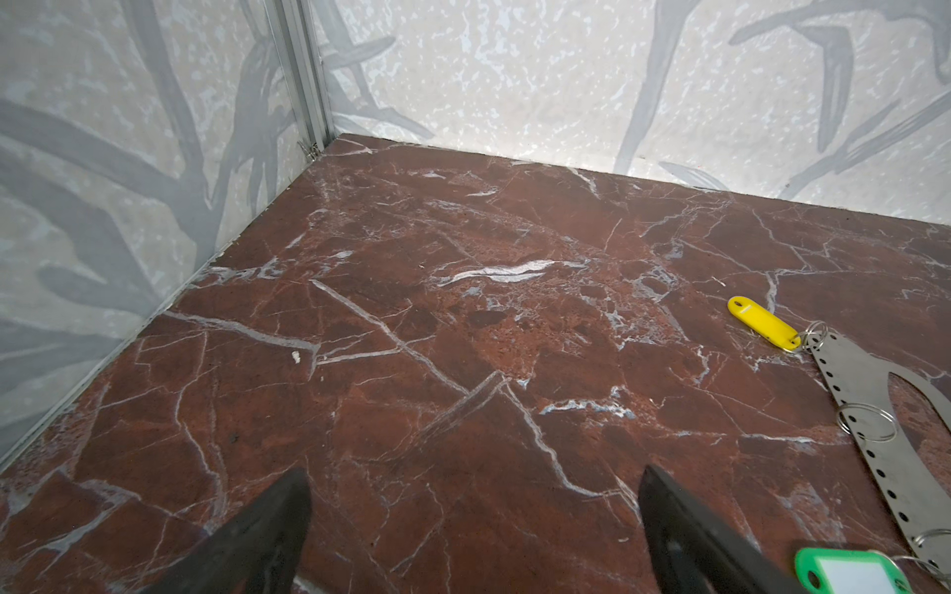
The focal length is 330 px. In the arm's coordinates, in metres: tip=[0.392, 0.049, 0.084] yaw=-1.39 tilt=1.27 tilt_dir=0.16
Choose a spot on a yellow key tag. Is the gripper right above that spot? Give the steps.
Yellow key tag: pixel (754, 316)
Where the gripper would land: (460, 551)
Offset right in the image: about 0.219 m
Offset up in the image: about 0.135 m
Image right, in the arm's axes = (cos(yaw), sin(yaw)) = (cos(-1.39), sin(-1.39)) = (0.180, -0.984)
Image up, in the arm's axes = (-sin(yaw), cos(yaw)) = (0.984, 0.180)
Move = offset right * image right + offset up * image up = 0.219 * (0.180, -0.984) + 0.135 * (0.984, 0.180) = (0.172, -0.191) m
Goal = tip + move = (0.392, 0.049) + (0.172, -0.191) = (0.564, -0.142) m
Length of the move = sqrt(0.172^2 + (-0.191)^2) = 0.257 m
Lined up (within 0.02 m)? 0.257 >= 0.02, so no
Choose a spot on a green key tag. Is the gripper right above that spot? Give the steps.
Green key tag: pixel (830, 570)
Where the gripper would land: (460, 551)
Offset right in the image: about 0.166 m
Offset up in the image: about -0.007 m
Image right, in the arm's axes = (cos(yaw), sin(yaw)) = (cos(-1.39), sin(-1.39)) = (0.180, -0.984)
Image up, in the arm's axes = (-sin(yaw), cos(yaw)) = (0.984, 0.180)
Move = offset right * image right + offset up * image up = 0.166 * (0.180, -0.984) + (-0.007) * (0.984, 0.180) = (0.023, -0.165) m
Goal = tip + move = (0.392, 0.049) + (0.023, -0.165) = (0.415, -0.116) m
Length of the move = sqrt(0.023^2 + (-0.165)^2) = 0.167 m
Lined up (within 0.02 m)? 0.167 >= 0.02, so no
